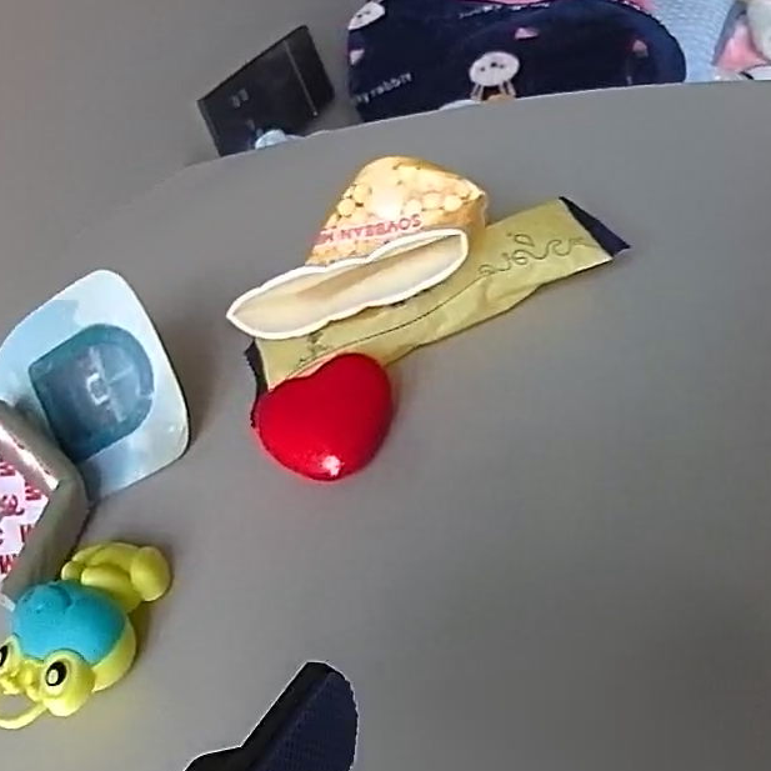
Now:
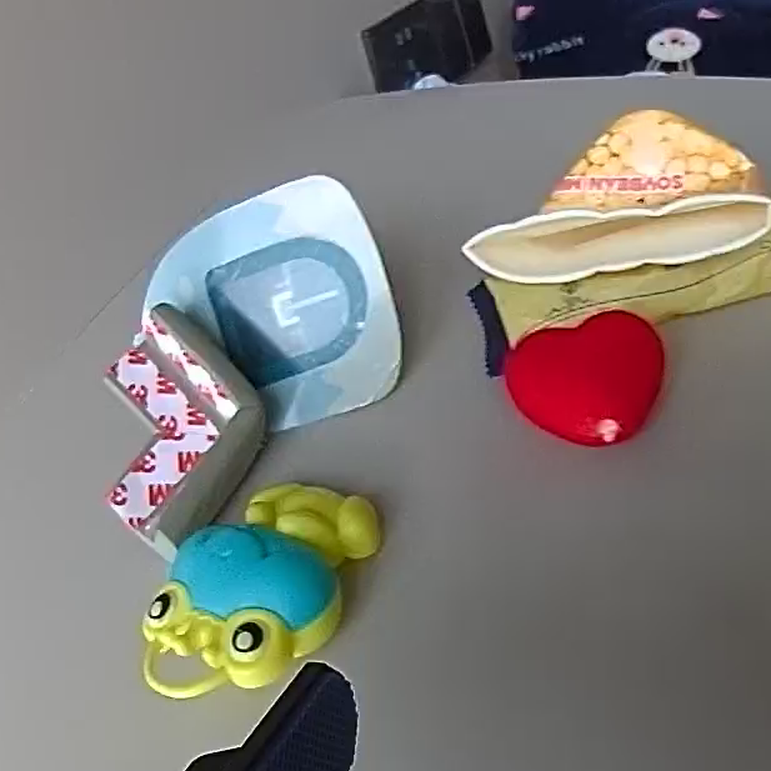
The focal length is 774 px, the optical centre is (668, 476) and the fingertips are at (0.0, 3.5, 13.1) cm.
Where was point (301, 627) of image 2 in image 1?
[97, 662]
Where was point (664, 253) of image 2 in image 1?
[387, 293]
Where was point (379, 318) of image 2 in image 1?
[164, 387]
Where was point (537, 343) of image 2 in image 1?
[280, 393]
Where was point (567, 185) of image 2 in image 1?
[323, 239]
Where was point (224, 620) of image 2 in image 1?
[41, 662]
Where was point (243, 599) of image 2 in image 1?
[53, 643]
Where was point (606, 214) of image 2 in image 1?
[339, 265]
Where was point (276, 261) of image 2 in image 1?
[82, 349]
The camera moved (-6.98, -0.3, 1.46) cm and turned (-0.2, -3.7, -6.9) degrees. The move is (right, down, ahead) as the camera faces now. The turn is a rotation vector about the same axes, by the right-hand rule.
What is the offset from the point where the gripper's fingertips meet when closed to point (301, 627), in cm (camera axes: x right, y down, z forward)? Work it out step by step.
Match in image 1: (97, 662)
Lens distortion: too large to triangulate
Depth ≈ 17.0 cm
Right of the camera ≈ -8.9 cm
Down from the camera ≈ 3.7 cm
From the fingertips = (right, down, depth) - fingertips = (-8.9, 3.7, 17.0) - (0.0, 3.5, 13.1) = (-8.9, 0.2, 3.9) cm
Between the fingers? no
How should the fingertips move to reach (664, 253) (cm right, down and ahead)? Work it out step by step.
Match in image 1: (387, 293)
Lens distortion: too large to triangulate
Depth ≈ 22.9 cm
Right of the camera ≈ -0.1 cm
Down from the camera ≈ -6.8 cm
From the fingertips = (right, down, depth) - fingertips = (-0.1, -6.8, 22.9) - (0.0, 3.5, 13.1) = (-0.1, -10.3, 9.8) cm
Between the fingers? no
